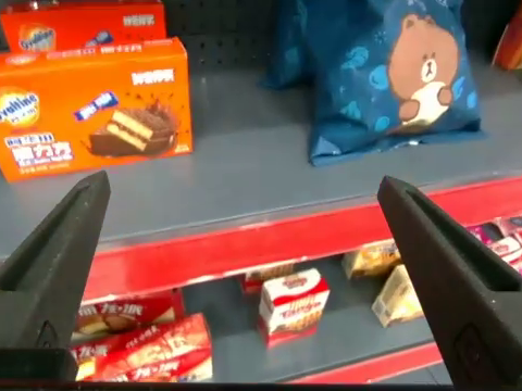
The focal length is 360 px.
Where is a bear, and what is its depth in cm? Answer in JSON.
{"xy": [424, 55], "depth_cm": 32.4}
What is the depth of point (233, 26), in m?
0.505
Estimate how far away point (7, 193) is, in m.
0.324
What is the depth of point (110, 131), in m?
0.333
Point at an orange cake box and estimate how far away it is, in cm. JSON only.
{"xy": [78, 109], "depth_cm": 30.9}
